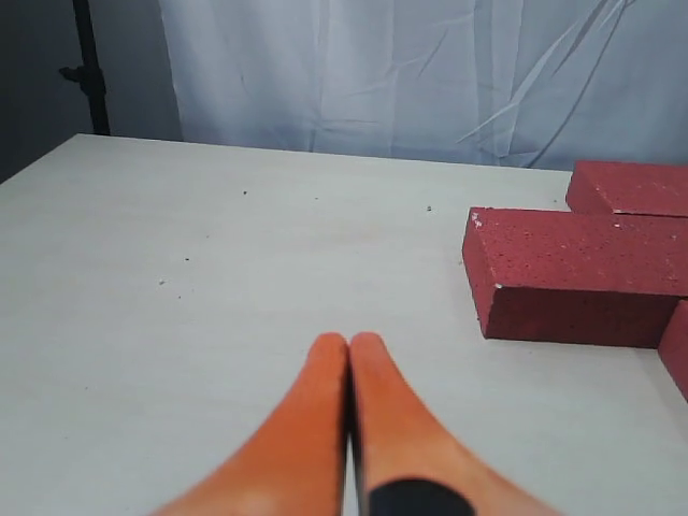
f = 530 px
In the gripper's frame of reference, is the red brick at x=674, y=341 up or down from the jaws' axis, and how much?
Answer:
down 5.1 inches
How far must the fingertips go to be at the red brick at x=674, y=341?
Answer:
13.7 inches
